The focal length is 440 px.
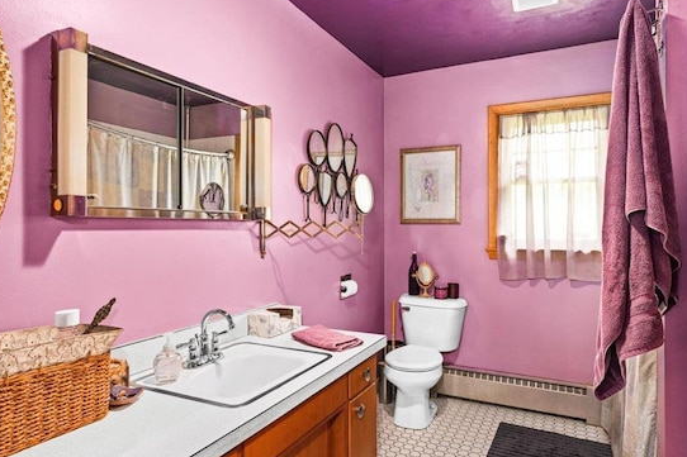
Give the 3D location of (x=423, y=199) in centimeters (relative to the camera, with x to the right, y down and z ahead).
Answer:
(62, -23, 340)

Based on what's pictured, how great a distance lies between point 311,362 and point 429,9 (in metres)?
1.99

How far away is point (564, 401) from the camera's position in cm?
291

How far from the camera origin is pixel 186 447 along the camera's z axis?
3.38 feet

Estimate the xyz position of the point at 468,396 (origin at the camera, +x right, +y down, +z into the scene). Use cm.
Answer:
(92, 124, 322)

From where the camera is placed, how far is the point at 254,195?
6.74ft

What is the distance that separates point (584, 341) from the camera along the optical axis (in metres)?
2.87

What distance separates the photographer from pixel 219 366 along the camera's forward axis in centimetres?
168

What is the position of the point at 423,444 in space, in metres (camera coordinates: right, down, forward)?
(0.48, 1.28, 2.60)

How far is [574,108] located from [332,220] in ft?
5.90

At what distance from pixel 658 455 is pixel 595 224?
180 centimetres

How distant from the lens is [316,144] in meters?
2.59

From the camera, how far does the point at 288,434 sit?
4.47 ft

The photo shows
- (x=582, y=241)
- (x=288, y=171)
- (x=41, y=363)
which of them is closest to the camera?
(x=41, y=363)

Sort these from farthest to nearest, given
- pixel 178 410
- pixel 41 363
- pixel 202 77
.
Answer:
pixel 202 77, pixel 178 410, pixel 41 363

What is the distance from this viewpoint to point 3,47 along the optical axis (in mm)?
1186

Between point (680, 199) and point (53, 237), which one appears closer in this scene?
point (680, 199)

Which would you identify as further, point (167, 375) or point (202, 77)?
point (202, 77)

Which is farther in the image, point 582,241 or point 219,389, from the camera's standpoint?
point 582,241

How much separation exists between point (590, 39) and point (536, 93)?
1.44 ft

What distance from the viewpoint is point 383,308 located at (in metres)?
3.51

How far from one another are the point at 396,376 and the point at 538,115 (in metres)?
2.01

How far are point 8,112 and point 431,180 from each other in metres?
2.66
